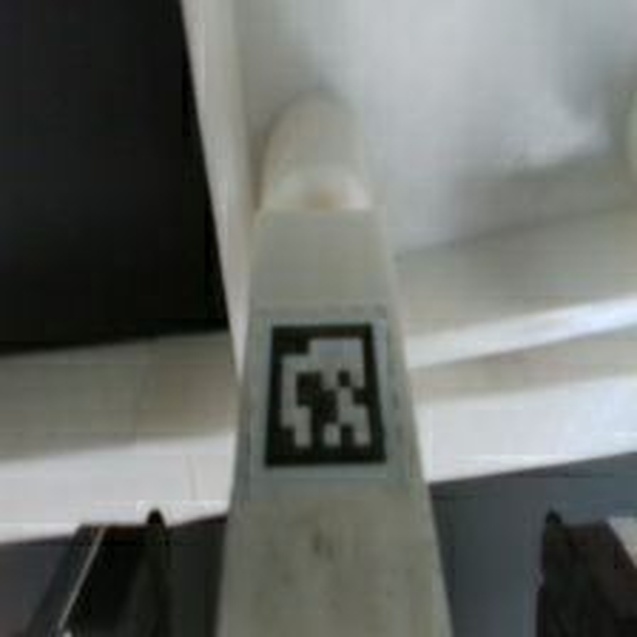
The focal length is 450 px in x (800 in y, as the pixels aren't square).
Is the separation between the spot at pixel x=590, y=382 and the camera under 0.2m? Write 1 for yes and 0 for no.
1
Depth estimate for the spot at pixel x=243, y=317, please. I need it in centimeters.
13.0cm
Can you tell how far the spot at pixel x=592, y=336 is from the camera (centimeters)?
14.5cm
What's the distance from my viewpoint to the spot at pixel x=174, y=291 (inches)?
6.2in
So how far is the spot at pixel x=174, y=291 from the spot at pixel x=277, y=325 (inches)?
3.1in
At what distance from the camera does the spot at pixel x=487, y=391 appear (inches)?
5.7in
